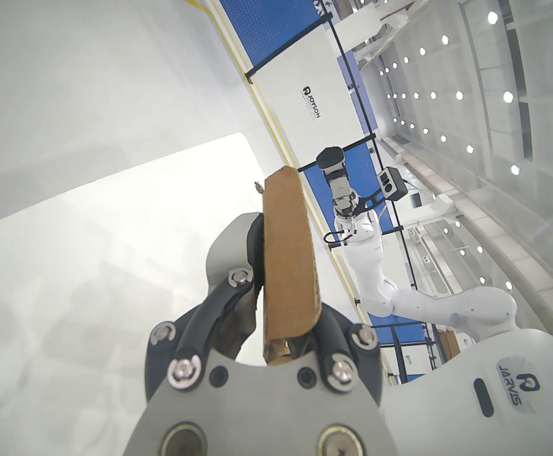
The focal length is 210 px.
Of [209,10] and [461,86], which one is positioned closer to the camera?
[209,10]

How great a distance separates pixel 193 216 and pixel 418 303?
0.689 meters

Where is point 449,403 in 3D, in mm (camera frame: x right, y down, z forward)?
(377, 347, 374)

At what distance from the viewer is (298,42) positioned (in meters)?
2.343

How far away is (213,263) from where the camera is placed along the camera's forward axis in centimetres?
9.9

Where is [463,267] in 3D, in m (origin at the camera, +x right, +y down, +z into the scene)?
(4.601, 0.814, 4.502)

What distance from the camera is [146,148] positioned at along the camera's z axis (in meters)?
1.063

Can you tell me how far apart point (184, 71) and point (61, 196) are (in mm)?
1824

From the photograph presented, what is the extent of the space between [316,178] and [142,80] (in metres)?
2.471

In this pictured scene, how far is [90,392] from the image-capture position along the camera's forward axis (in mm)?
190

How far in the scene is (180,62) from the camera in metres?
1.528

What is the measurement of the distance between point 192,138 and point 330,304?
8.260 ft

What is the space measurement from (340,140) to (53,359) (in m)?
3.088

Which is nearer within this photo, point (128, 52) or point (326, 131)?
point (128, 52)

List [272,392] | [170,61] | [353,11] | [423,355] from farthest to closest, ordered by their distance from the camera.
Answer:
[353,11] > [423,355] > [170,61] > [272,392]

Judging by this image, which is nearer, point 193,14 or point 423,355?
point 193,14

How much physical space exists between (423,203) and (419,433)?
6.395m

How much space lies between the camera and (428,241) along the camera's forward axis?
5.141 metres

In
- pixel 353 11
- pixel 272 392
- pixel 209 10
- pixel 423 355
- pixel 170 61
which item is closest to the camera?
pixel 272 392

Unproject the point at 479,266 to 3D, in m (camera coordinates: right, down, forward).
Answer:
(4.756, 0.770, 4.248)

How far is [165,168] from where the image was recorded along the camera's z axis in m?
0.364

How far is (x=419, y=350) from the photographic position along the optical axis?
130.95 inches

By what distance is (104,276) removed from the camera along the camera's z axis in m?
0.237
